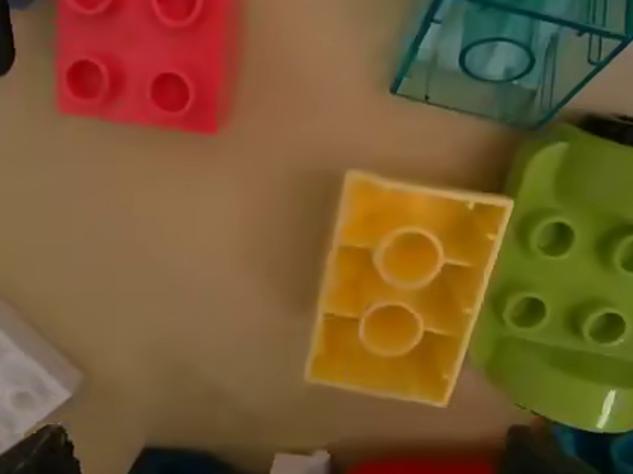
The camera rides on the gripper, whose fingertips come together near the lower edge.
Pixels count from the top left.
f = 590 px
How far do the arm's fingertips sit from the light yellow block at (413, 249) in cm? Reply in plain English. Distance from the fingertips to the light yellow block at (413, 249): 4.9 centimeters.
